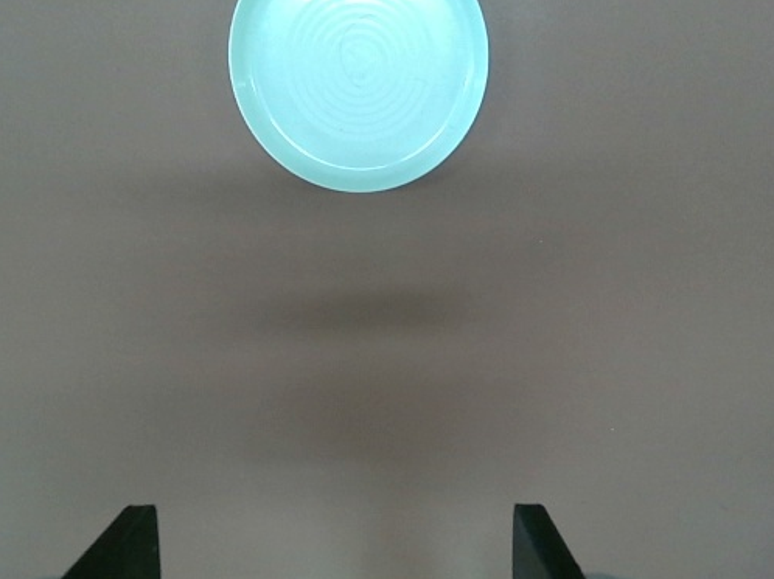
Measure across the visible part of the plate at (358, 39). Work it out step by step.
Real size ≈ 18.4 cm
Edges: (229, 55), (487, 55)
Size in pixels = 487 - 229 = 258 px
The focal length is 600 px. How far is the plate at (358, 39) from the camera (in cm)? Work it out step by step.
Distance = focal length × real size / size in pixels = 600 × 18.4 / 258 = 42.8 cm
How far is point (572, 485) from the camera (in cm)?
57.7
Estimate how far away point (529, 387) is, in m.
0.538
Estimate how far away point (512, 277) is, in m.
0.501
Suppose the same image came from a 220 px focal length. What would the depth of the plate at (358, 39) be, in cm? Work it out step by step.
Distance = focal length × real size / size in pixels = 220 × 18.4 / 258 = 15.7 cm
